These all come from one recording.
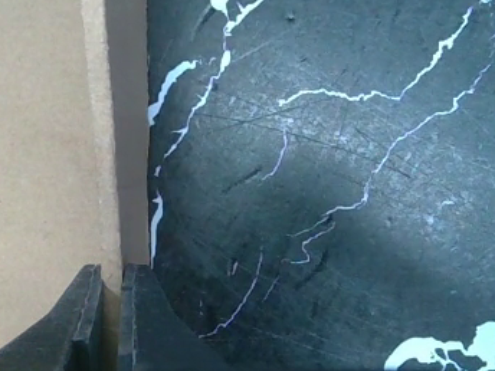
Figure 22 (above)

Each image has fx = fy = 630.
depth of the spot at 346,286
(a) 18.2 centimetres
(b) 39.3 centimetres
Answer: a
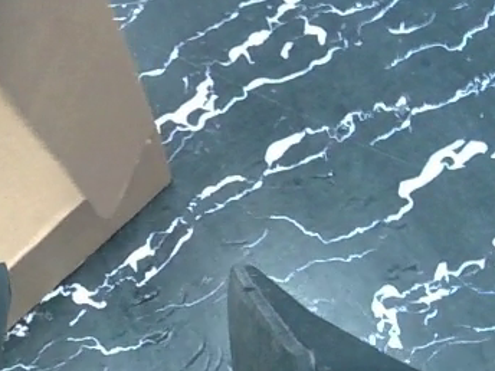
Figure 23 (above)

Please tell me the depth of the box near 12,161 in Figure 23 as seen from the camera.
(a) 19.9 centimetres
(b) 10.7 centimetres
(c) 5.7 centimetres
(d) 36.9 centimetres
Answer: d
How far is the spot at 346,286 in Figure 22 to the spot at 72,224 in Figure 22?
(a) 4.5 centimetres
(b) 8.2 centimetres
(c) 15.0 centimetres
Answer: b
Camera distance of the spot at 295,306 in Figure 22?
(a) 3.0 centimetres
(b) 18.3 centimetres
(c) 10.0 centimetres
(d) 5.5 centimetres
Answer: b
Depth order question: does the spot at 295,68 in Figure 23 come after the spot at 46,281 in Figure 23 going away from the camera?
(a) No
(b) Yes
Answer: b
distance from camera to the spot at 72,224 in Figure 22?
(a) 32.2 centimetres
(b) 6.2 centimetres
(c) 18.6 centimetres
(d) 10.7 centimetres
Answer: c
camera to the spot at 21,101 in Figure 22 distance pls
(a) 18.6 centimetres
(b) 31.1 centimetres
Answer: a
